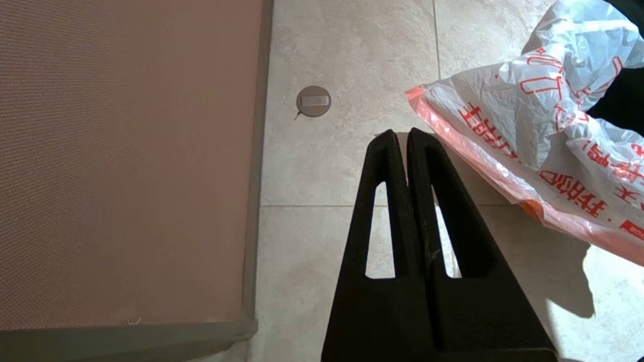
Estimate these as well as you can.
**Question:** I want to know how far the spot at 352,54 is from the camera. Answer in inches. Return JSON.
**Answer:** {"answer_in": 31.5}

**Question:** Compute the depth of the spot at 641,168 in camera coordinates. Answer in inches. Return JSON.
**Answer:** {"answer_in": 15.0}

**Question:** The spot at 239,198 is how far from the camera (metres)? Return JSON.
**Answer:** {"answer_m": 0.588}

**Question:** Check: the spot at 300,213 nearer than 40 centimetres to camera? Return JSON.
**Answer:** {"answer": false}

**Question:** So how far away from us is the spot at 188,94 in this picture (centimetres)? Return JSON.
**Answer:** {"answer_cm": 42.3}

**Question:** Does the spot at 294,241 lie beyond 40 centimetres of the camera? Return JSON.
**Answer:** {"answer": true}

